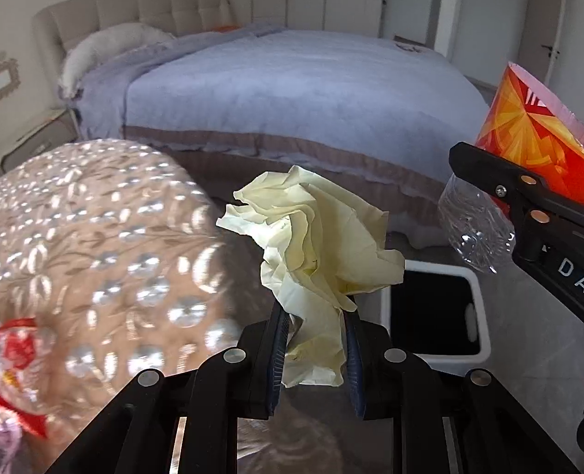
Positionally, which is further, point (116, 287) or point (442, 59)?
point (442, 59)

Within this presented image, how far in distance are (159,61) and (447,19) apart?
9.156ft

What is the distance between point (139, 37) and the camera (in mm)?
1200

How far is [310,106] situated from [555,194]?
2.337ft

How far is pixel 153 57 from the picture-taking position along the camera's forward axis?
3.562 feet

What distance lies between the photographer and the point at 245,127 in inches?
31.84

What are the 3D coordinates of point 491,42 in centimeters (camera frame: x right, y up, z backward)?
(241.2, 243.5, -222.2)

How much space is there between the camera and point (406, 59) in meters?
1.085

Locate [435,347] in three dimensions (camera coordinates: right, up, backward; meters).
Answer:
(0.243, -0.193, -0.419)

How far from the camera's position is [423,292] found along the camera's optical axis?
1.649 ft

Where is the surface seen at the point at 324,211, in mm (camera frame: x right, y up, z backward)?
(14, 10, -118)

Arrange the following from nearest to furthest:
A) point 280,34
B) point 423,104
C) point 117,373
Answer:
1. point 117,373
2. point 423,104
3. point 280,34

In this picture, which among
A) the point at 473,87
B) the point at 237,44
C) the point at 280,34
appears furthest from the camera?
the point at 280,34

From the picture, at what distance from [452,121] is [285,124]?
45.4 centimetres

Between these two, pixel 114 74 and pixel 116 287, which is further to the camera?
pixel 114 74

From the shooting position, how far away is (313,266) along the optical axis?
112mm

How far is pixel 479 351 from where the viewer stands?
0.398m

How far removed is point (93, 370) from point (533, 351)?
39.25 inches

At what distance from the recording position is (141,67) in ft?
3.114

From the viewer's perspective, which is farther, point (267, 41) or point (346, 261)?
point (267, 41)

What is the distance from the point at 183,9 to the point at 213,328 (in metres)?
2.454

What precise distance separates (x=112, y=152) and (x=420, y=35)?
159.85 inches

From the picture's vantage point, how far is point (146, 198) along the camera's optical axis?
26.8 centimetres
